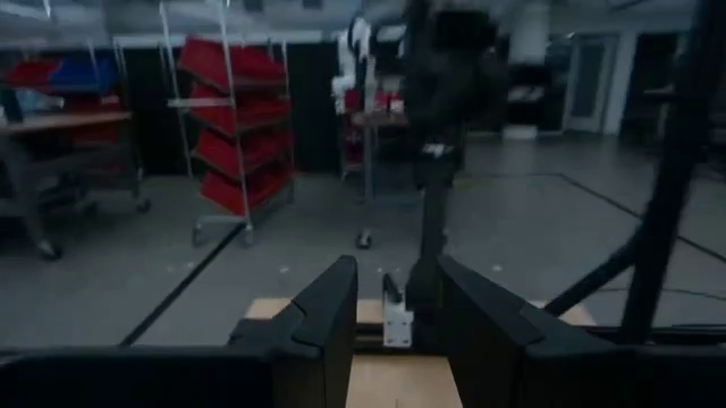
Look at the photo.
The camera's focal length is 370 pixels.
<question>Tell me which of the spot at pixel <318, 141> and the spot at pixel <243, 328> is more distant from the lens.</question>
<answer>The spot at pixel <318, 141></answer>
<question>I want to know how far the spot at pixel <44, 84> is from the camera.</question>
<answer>Around 3.5 m</answer>
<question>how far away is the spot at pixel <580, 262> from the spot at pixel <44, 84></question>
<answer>Around 5.0 m</answer>
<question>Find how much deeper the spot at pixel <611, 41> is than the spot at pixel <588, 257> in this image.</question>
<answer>Around 2.8 m</answer>
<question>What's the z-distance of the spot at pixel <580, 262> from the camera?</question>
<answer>Around 2.6 m</answer>
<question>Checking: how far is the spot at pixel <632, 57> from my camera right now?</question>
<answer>Around 5.4 m</answer>
